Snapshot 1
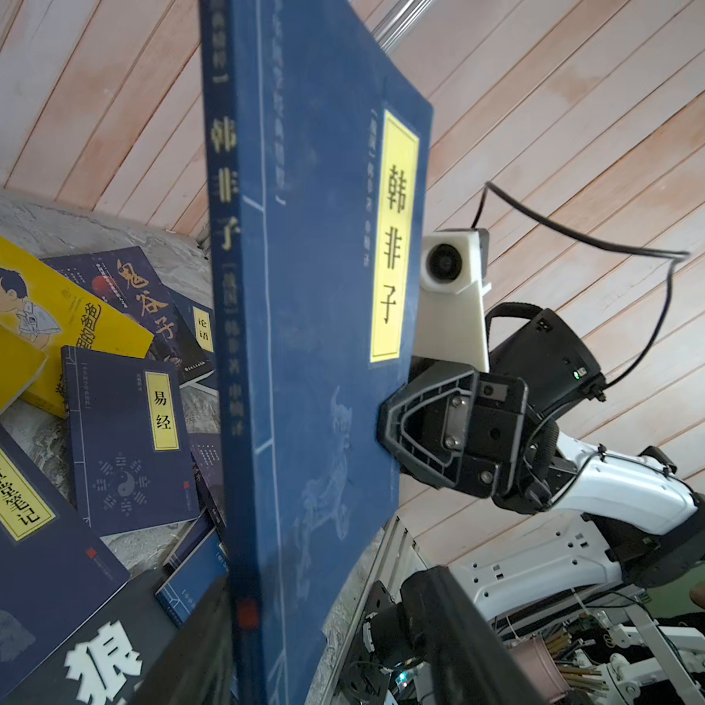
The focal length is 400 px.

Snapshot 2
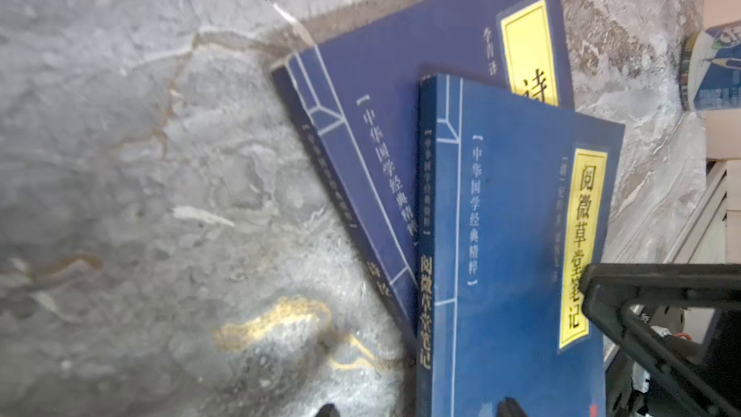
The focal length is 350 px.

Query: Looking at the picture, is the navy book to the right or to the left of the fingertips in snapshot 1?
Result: left
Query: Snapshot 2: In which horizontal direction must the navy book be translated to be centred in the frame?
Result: left
